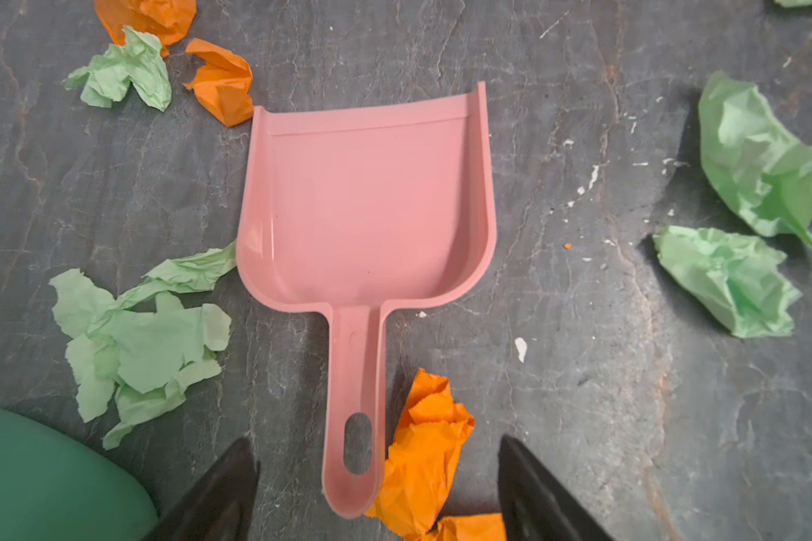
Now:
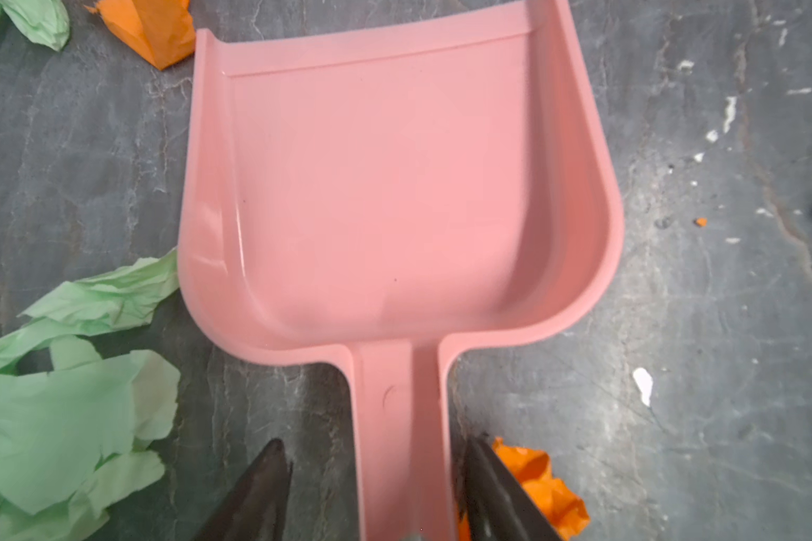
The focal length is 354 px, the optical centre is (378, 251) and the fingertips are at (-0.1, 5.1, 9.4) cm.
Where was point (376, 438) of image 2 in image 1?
[342, 360]
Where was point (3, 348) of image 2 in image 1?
[131, 295]
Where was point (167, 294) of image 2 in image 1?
[225, 272]
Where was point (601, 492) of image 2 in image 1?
[488, 414]
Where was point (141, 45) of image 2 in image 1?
[217, 111]
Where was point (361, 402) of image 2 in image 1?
[335, 337]
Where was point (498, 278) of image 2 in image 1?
[434, 274]
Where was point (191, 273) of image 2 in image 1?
[243, 255]
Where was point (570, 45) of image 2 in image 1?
[483, 127]
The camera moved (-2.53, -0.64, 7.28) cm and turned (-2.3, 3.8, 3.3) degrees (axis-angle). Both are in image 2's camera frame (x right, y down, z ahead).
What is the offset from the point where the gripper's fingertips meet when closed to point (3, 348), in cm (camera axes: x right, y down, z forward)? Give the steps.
Match in image 1: (131, 295)
Lens distortion: small
Corrected for the turn = (131, 295) rotated by (2.3, -3.8, -3.3) degrees = (99, 298)
Disparity in x = 99 - 3 = 96 px
Pixels from centre = 99 - 378 = -279 px
Depth = (focal length × move right - pixels from centre × move ahead) / disparity = (354 × (-2.53) - (-279) × 7.28) / 96 = (-895.62 - (-2031.12)) / 96 = 1135.5 / 96 = 11.8 cm
Right of the camera ≈ -12.6 cm
Down from the camera ≈ 3.0 cm
Offset = (right, down, depth) - fingertips = (-12.6, 3.0, 11.8) - (-0.1, 5.1, 9.4) = (-12.5, -2.1, 2.4) cm
Between the fingers? no
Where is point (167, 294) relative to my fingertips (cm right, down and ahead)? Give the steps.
Match in image 1: (225, 272)
Lens distortion: small
Corrected for the turn = (225, 272) rotated by (2.3, -3.8, -3.3) degrees = (198, 268)
Disparity in x = 198 - 167 = 31 px
Pixels from centre = 198 - 378 = -180 px
Depth = (focal length × move right - pixels from centre × move ahead) / disparity = (354 × (-2.53) - (-180) × 7.28) / 31 = (-895.62 - (-1310.4)) / 31 = 414.78 / 31 = 13.4 cm
Right of the camera = (x - centre x) × depth / focal length = (167 - 378) × 13.4 / 354 = -8.0 cm
Down from the camera = (y - centre y) × depth / focal length = (294 - 251) × 13.4 / 354 = 1.6 cm
Offset = (right, down, depth) - fingertips = (-8.0, 1.6, 13.4) - (-0.1, 5.1, 9.4) = (-7.9, -3.5, 4.0) cm
Between the fingers? no
